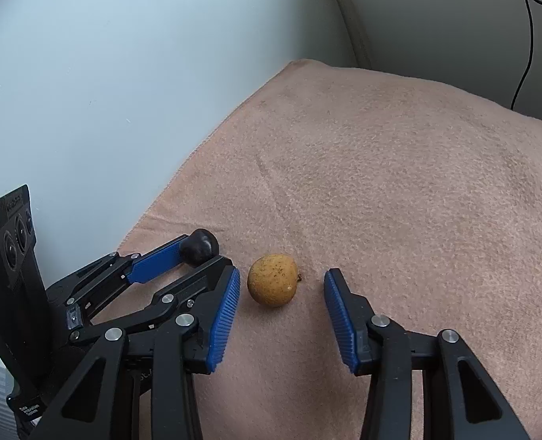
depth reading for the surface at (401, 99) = 153 mm
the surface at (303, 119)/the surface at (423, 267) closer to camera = the surface at (423, 267)
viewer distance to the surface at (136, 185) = 194 mm
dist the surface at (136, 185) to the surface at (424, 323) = 232 mm
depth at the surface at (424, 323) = 87 mm
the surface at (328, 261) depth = 125 mm
